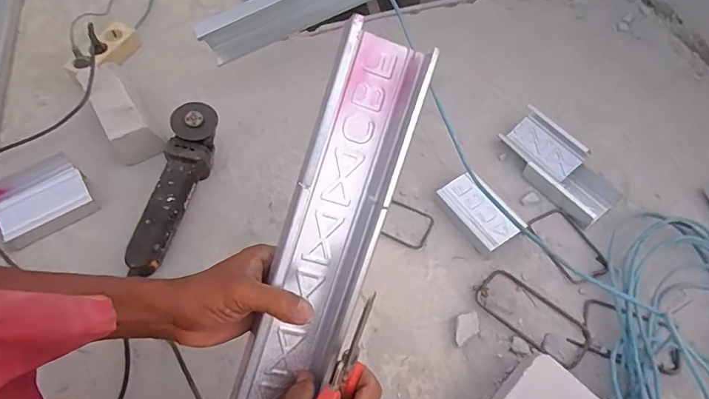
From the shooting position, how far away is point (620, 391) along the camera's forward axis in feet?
1.799

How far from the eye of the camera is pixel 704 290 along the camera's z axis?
63.8 centimetres

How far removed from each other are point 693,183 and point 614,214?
16.3cm

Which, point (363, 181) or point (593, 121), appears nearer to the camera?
point (363, 181)

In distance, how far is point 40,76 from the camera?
0.882m

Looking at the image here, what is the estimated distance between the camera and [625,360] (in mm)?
568

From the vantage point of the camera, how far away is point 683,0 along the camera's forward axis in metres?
0.916

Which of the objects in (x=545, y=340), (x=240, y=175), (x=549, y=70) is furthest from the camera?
(x=549, y=70)

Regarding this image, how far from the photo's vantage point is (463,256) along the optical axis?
2.177ft

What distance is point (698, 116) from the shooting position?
824 mm

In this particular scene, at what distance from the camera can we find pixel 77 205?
68.6 centimetres

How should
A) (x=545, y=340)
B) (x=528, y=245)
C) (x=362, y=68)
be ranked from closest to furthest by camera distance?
(x=362, y=68) → (x=545, y=340) → (x=528, y=245)

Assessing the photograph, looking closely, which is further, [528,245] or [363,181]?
[528,245]

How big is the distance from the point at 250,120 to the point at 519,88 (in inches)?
20.20

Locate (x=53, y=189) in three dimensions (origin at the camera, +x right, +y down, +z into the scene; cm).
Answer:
(-49.6, -1.7, 70.2)

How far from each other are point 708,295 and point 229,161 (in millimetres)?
769

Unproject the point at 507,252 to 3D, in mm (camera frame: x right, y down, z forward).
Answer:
(230, 79, 663)

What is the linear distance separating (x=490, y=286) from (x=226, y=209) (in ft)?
1.437

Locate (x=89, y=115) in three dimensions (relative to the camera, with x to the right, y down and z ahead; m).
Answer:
(-0.467, -0.147, 0.750)

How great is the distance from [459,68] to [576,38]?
0.963ft

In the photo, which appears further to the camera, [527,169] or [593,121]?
[593,121]

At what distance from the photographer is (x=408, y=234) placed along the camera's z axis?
0.682 metres

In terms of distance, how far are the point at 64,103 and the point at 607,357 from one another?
1.025 m
